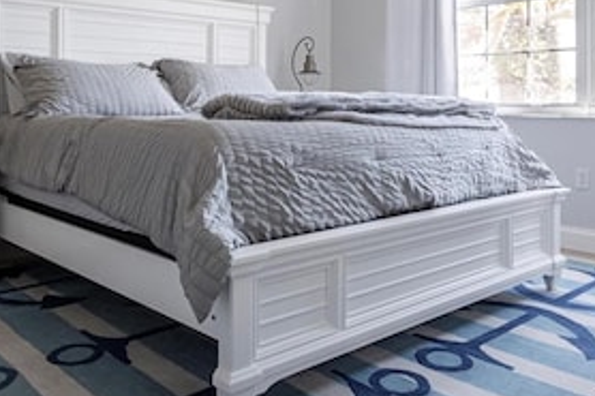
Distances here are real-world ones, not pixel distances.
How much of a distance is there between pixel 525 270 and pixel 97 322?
158 cm

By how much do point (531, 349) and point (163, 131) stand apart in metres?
1.34

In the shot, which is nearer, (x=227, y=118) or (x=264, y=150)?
(x=264, y=150)

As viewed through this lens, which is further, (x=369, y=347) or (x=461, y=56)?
(x=461, y=56)

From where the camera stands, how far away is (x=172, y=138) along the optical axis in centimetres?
162

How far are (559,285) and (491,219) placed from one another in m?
0.69

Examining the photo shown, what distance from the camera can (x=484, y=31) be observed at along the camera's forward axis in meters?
3.79

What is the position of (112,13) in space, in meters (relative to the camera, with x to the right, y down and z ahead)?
(-1.03, -1.02, 3.20)

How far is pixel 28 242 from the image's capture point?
8.13 ft

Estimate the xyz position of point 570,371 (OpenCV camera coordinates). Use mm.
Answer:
(783, 484, 1907)

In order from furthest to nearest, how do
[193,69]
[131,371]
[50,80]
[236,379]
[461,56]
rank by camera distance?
[461,56]
[193,69]
[50,80]
[131,371]
[236,379]

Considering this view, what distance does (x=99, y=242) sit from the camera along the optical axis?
1969mm

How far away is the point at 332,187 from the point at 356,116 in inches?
12.6

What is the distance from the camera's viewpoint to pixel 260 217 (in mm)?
1537

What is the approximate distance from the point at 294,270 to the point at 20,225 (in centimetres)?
149

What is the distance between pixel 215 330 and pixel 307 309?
0.84 ft

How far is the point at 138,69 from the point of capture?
2.91 meters

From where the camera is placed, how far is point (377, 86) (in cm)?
426

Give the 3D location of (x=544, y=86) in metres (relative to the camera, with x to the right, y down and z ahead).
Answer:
(1.43, -0.66, 3.55)

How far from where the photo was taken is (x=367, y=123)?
192cm

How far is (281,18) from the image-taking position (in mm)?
4228

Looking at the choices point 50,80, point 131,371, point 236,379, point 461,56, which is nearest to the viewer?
point 236,379

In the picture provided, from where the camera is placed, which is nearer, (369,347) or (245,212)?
(245,212)
